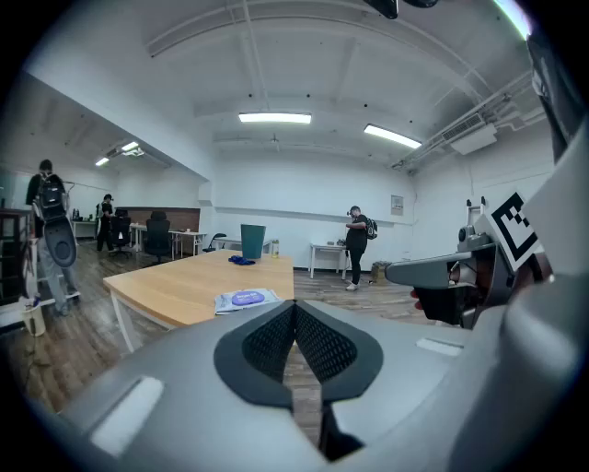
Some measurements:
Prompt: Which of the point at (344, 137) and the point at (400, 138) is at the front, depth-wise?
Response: point at (400, 138)

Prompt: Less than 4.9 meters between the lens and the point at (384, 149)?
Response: yes

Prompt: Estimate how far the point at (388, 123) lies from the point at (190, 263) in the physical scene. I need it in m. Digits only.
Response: 3.69

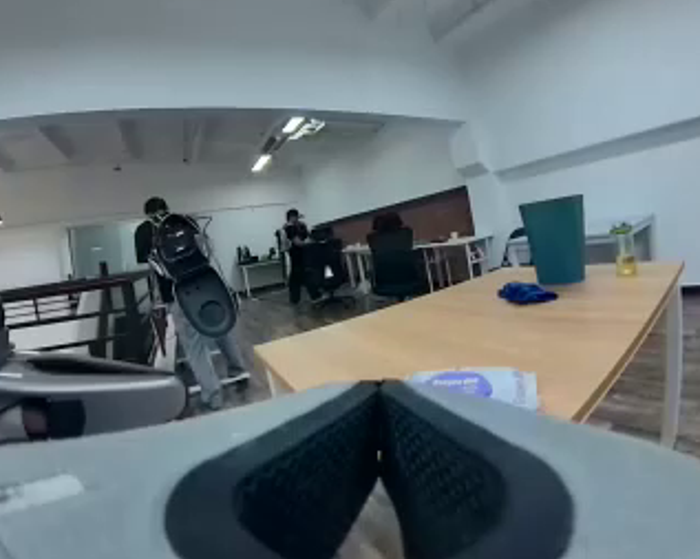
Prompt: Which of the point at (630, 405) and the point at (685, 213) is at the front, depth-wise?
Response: point at (630, 405)

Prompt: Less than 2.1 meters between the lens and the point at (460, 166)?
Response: no

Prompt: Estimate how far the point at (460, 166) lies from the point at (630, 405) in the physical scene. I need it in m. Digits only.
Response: 3.12

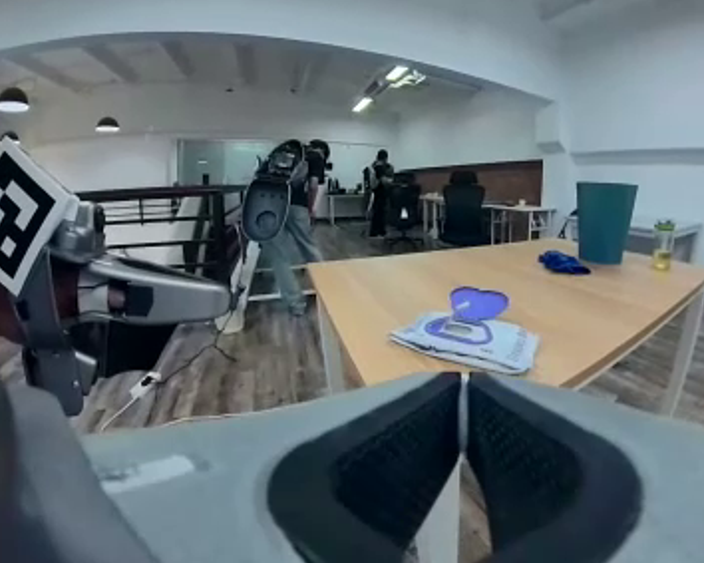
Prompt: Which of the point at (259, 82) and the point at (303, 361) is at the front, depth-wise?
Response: point at (303, 361)

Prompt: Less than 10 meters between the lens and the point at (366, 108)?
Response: yes

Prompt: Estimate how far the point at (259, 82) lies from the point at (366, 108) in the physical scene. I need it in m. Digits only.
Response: 2.06

